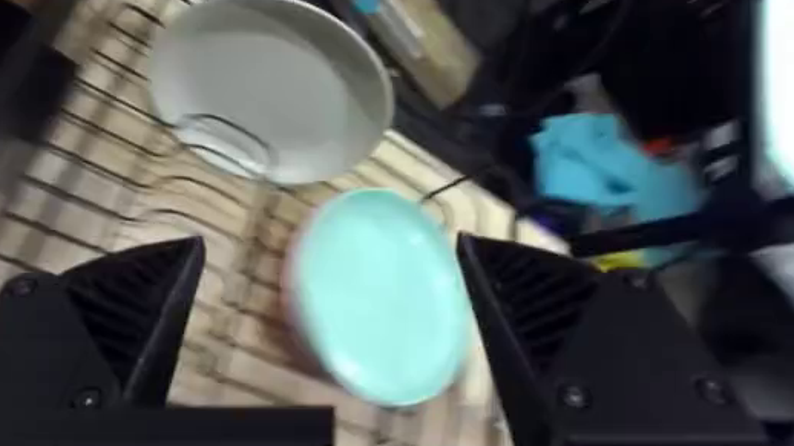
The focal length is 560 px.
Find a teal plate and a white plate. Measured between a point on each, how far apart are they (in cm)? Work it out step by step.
Teal plate: pixel (377, 305), depth: about 46.7 cm
White plate: pixel (262, 65), depth: about 42.2 cm
Difference across the image: about 21.1 cm
Depth difference = 46.7 - 42.2 = 4.5 cm
Distance = sqrt(difference across the image^2 + depth difference^2) = sqrt(21.1^2 + 4.5^2) = 21.6 cm
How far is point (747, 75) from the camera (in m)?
1.467
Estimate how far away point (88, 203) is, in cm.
40.4
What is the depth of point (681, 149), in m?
2.271
